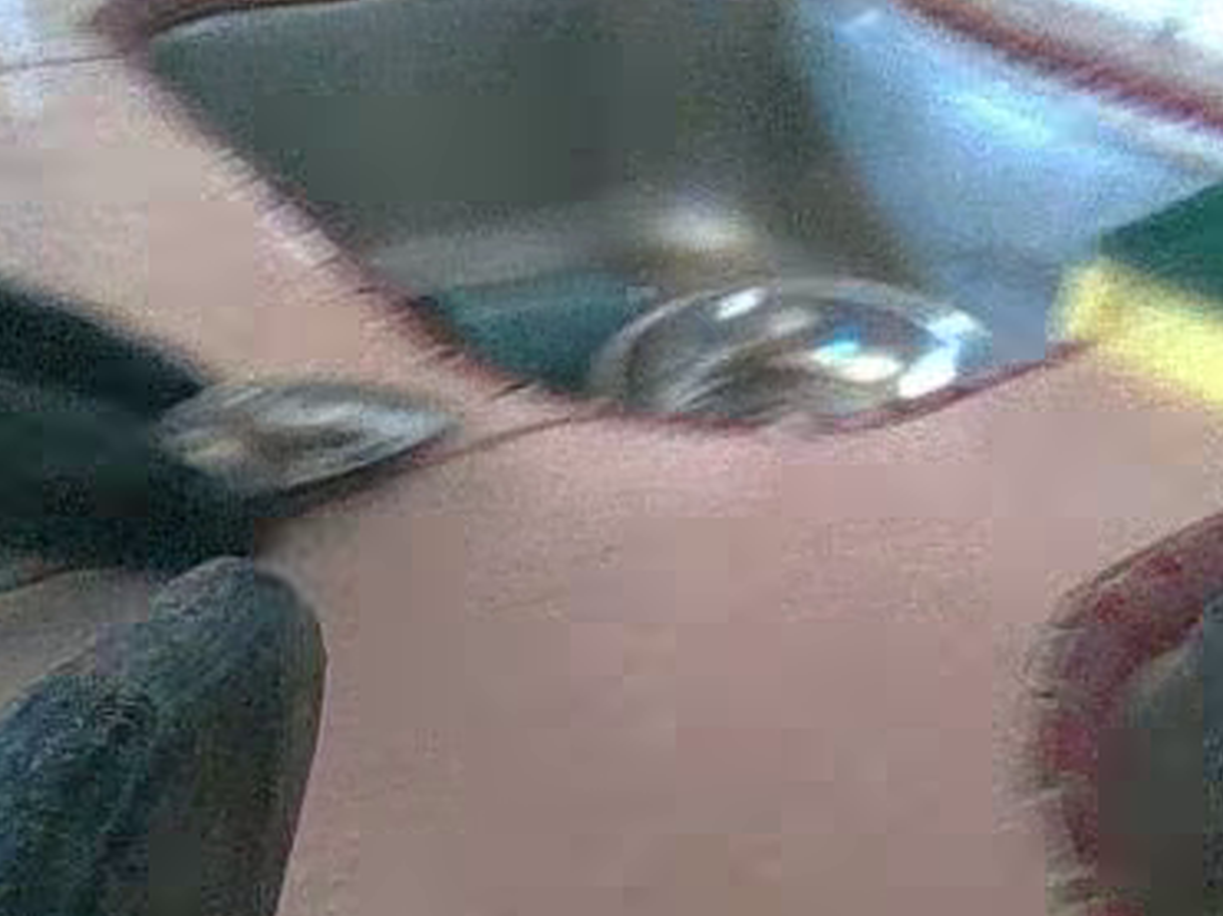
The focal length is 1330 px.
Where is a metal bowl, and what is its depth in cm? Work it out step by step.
Pixel: (789, 347)
Endpoints: (604, 349), (990, 349)
Size in pixels = 990 − 604 = 386 px
Real size ≈ 13.5 cm
Distance = focal length × real size / size in pixels = 1330 × 13.5 / 386 = 46.5 cm
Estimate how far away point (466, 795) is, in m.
0.20
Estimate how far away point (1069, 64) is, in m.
0.53
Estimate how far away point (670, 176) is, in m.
0.69
